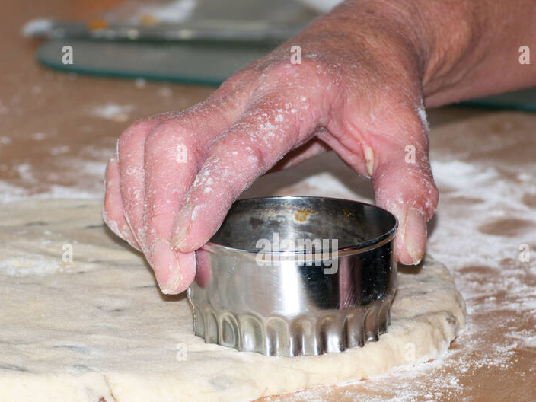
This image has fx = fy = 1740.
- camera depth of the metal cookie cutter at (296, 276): 21 inches
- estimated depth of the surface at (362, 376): 22 inches
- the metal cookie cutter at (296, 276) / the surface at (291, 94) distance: 3 inches
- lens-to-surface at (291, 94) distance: 23 inches
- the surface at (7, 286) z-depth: 24 inches
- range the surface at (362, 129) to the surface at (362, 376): 4 inches
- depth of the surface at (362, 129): 23 inches
